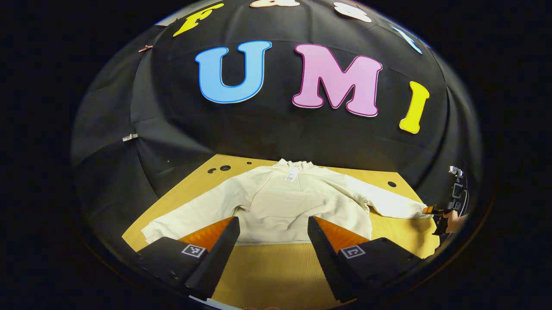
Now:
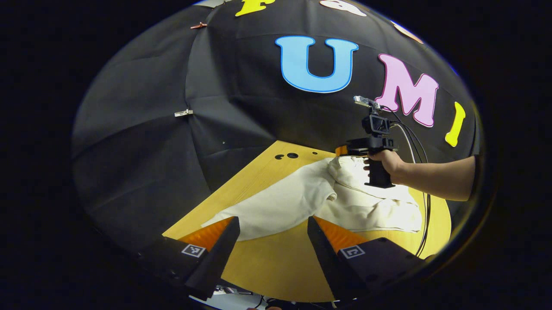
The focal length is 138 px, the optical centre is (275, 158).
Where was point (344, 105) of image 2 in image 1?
[262, 110]
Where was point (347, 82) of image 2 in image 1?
[259, 86]
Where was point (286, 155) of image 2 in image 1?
[219, 168]
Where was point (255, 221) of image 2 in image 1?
[178, 229]
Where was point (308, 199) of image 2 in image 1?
[222, 210]
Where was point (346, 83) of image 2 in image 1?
[258, 87]
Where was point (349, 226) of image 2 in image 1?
[260, 238]
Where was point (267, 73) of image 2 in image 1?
[191, 91]
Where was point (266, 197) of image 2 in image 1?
[187, 210]
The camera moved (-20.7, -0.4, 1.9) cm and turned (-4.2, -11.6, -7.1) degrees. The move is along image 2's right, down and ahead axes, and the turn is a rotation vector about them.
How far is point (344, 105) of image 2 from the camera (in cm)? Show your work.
Match in image 1: (262, 110)
Lens distortion: too large to triangulate
Depth by eye ≈ 48.8 cm
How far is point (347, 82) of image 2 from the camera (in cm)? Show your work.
Match in image 1: (259, 86)
Lens distortion: too large to triangulate
Depth by eye ≈ 40.8 cm
